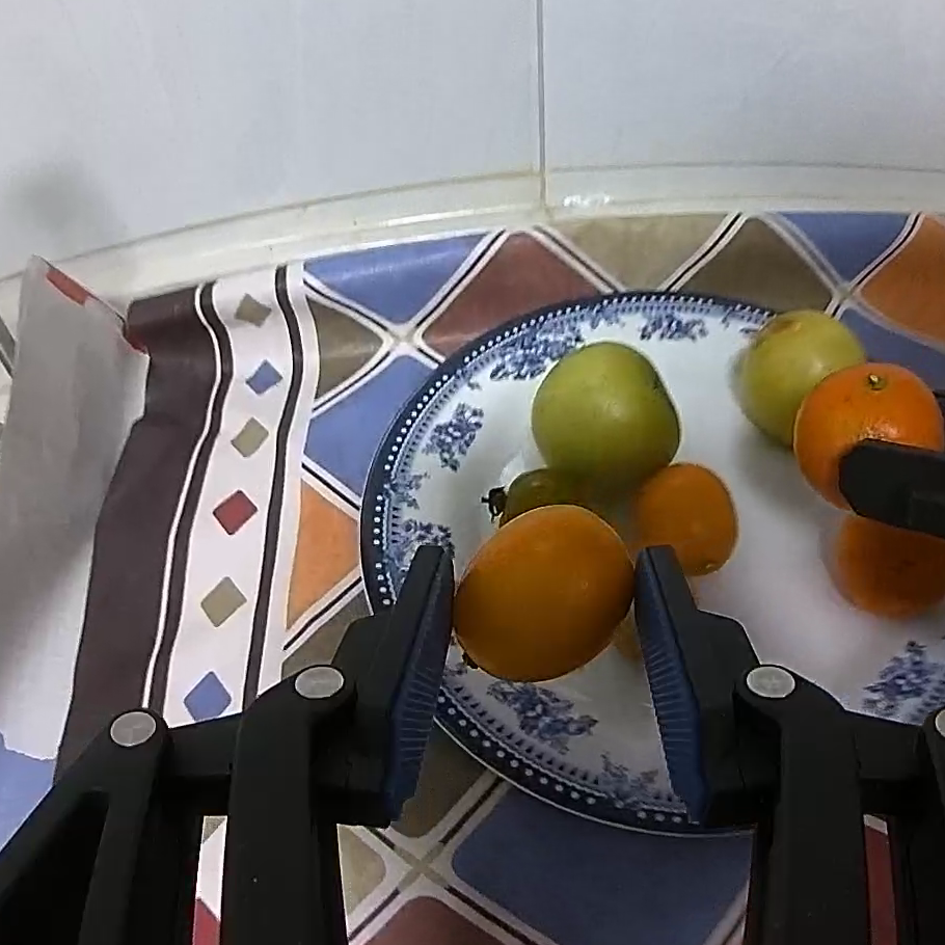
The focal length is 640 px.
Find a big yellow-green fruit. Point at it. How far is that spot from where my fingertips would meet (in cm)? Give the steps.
Where the fingertips would meet: at (541, 567), depth ≈ 13.1 cm
Big yellow-green fruit: at (604, 414), depth ≈ 19.3 cm
Ahead = object depth - fingertip depth = 19.3 - 13.1 = 6.2 cm
Right of the fingertips ≈ 1.9 cm
Down from the fingertips ≈ -3.1 cm
Distance = √(ahead² + right² + down²) = √(6.2² + 1.9² + (-3.1)²) = 7.2 cm
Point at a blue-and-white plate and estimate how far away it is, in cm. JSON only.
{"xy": [576, 738], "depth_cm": 15.0}
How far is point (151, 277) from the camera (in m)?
0.258
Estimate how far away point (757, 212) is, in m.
0.277
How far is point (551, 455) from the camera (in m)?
0.201
